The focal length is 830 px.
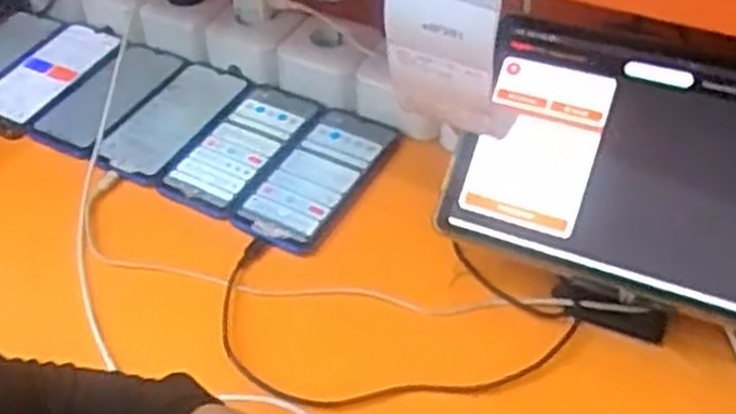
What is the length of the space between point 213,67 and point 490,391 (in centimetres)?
41.4

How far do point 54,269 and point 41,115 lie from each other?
6.43 inches

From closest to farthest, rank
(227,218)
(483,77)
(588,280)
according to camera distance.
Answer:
1. (483,77)
2. (588,280)
3. (227,218)

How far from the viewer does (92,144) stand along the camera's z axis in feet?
2.402

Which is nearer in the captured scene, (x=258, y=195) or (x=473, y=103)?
(x=473, y=103)

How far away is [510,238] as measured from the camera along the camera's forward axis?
0.600 metres

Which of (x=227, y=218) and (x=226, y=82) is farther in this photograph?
(x=226, y=82)

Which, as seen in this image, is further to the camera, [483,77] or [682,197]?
[682,197]

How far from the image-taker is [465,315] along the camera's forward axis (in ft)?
2.020

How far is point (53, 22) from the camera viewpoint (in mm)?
866

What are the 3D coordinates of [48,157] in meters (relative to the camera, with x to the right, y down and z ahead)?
(-0.292, -0.045, 0.726)

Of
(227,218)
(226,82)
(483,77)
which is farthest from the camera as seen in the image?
(226,82)

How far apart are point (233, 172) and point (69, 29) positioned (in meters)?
0.295

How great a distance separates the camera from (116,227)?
67.6 centimetres

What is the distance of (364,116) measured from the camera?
0.759m

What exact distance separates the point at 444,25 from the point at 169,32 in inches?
17.64

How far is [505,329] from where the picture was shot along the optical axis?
1.994 ft

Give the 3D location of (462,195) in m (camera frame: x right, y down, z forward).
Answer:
(0.063, -0.009, 0.595)

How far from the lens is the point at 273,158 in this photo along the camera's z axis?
71.1 centimetres

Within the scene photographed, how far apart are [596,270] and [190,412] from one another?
0.328 metres

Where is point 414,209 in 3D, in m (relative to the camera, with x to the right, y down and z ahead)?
(0.035, 0.001, 0.674)

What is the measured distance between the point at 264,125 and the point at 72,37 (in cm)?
25.8

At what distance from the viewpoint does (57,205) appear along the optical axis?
2.309 feet
